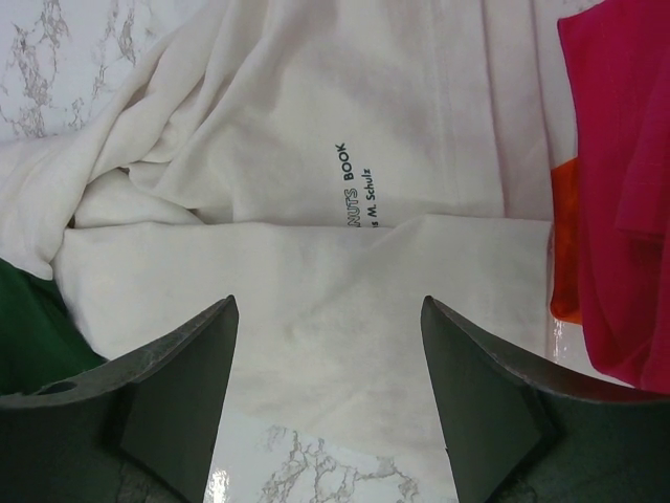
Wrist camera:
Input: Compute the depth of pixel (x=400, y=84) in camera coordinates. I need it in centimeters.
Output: 20.7 centimeters
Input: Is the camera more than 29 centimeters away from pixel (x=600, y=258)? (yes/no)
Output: no
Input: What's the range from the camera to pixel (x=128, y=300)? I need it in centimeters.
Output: 28.8 centimeters
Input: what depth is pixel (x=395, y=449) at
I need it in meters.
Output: 0.219 meters
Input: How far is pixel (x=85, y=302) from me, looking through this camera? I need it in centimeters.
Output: 30.1 centimeters
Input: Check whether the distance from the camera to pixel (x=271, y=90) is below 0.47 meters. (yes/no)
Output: yes
